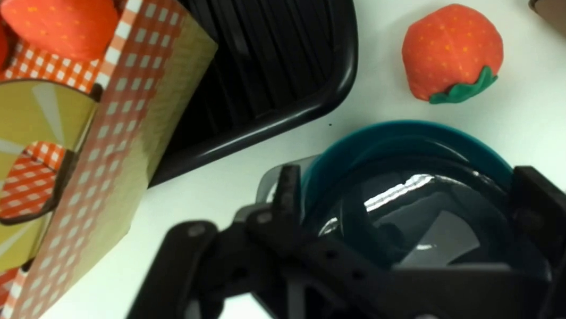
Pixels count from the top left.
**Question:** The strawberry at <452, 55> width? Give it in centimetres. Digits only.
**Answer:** 5.4

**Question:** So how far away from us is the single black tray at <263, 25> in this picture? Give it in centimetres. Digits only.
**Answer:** 27.4

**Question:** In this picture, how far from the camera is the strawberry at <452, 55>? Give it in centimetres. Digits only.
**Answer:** 20.4

